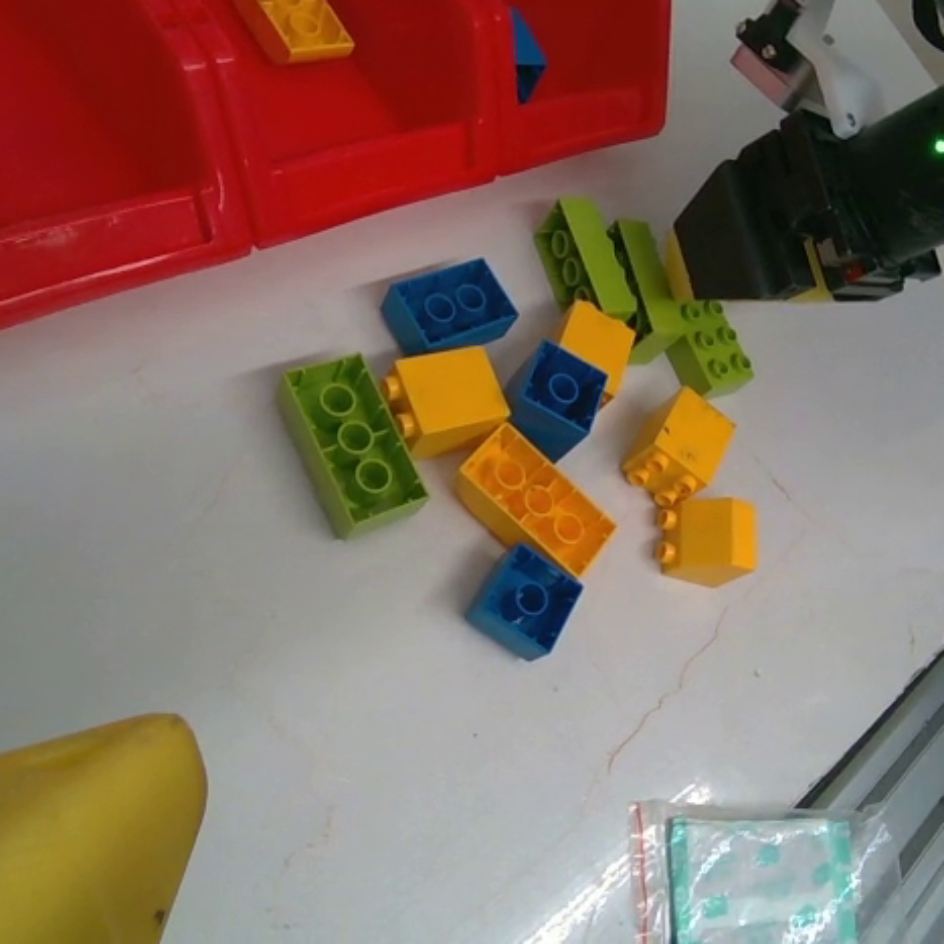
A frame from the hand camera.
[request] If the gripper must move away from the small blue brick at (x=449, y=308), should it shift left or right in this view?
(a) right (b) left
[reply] (a)
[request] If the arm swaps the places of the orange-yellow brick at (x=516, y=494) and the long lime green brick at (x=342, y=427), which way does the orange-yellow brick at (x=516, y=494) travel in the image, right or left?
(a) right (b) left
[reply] (b)
